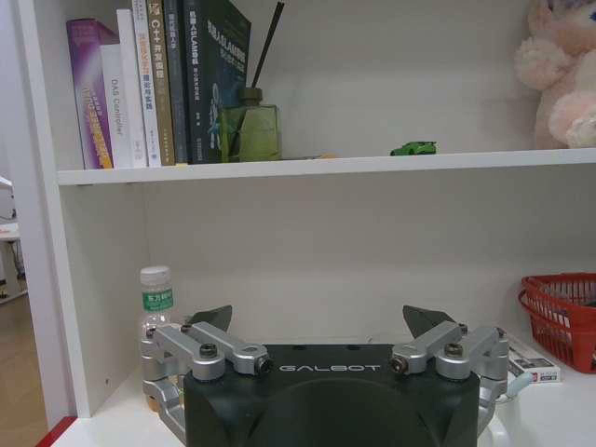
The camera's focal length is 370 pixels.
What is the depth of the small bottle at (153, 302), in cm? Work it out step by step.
True size: about 4.0 cm
Opposite edges: (142, 302), (172, 302)
Size in pixels = 172 - 142 = 30 px
Depth = focal length * true size / size in pixels = 370 * 4.0 / 30 = 49.3 cm
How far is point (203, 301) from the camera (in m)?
0.740
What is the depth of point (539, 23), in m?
0.603
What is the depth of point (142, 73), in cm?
49.7
